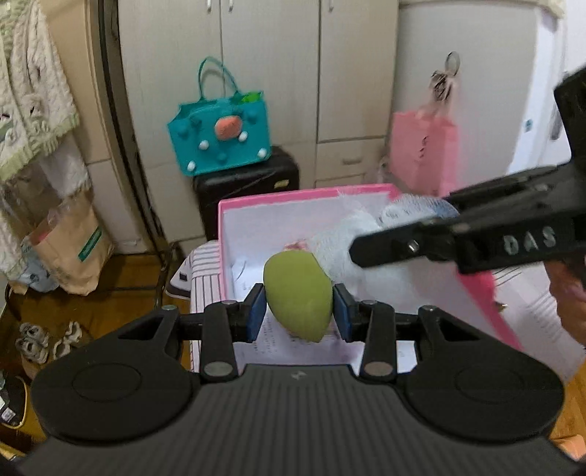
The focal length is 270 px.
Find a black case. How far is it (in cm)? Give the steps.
Location: (245, 182)
Edge pixels: (199, 210), (299, 171)
Apparent size = √((299 - 199)² + (210 - 171)²) = 107 px
Actual size ≈ 34.7 cm
Depth = focal length × actual size / apparent size = 270 × 34.7 / 107 = 87.6 cm
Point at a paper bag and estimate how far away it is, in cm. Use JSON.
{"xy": [69, 249], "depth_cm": 74.9}
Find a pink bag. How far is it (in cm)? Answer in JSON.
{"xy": [425, 154], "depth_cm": 81.7}
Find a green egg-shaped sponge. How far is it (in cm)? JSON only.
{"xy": [297, 293], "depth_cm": 13.2}
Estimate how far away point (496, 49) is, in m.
0.47
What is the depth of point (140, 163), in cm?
92.8
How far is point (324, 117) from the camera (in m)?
1.01
